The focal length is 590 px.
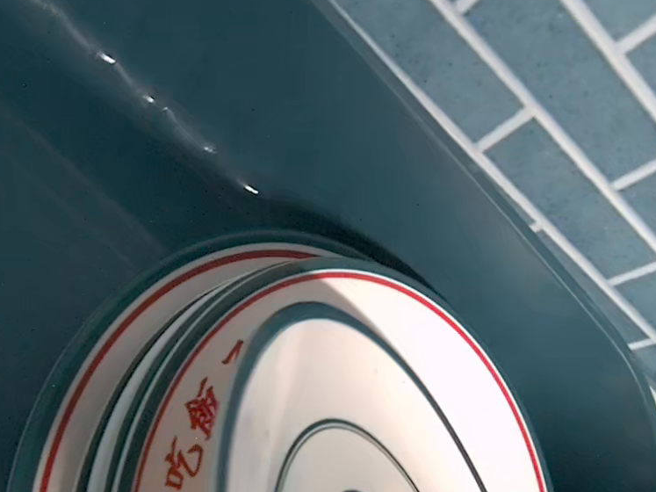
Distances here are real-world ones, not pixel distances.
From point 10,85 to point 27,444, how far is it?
0.384ft

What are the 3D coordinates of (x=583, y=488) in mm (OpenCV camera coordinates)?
(111, 99, 243)

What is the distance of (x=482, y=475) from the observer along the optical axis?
22.3 cm

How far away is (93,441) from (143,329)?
0.033 meters

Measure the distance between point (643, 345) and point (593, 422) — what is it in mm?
193

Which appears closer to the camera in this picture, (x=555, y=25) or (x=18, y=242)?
(x=18, y=242)

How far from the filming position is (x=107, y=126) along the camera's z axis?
221 millimetres

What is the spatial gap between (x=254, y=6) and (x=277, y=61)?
0.017m

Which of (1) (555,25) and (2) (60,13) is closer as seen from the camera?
(2) (60,13)

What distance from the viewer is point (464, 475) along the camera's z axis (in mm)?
188

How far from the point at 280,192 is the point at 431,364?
0.087 metres

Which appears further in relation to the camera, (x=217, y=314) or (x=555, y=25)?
(x=555, y=25)

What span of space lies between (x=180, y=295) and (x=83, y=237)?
47 millimetres

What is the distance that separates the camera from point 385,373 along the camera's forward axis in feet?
0.577

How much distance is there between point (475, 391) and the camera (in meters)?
0.230

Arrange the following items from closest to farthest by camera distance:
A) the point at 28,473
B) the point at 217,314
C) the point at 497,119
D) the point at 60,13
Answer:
the point at 28,473
the point at 217,314
the point at 60,13
the point at 497,119

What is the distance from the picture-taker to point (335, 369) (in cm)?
15.3

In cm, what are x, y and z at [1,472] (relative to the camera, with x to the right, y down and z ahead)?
(-9.4, 6.1, 15.9)

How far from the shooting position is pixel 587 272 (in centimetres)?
37.9

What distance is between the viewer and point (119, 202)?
21.3 centimetres

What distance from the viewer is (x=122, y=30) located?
21.9 centimetres

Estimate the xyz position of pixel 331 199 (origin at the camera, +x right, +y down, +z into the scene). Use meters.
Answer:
(0.001, -0.014, 0.238)

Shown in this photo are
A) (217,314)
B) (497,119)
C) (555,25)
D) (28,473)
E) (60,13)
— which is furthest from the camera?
(497,119)
